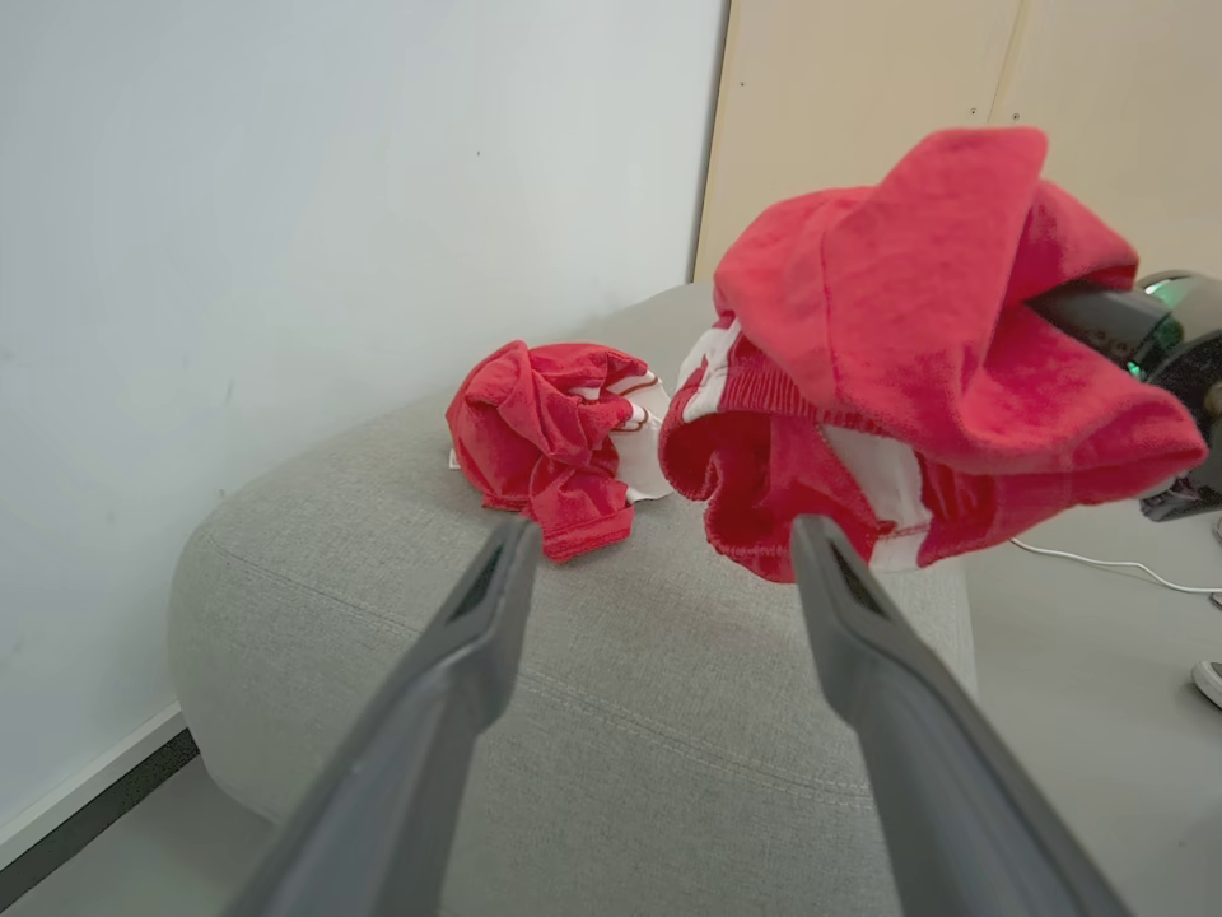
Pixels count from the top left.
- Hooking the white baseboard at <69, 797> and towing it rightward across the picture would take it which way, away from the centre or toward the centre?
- Toward the centre.
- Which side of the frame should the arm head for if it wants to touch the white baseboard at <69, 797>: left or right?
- Left.
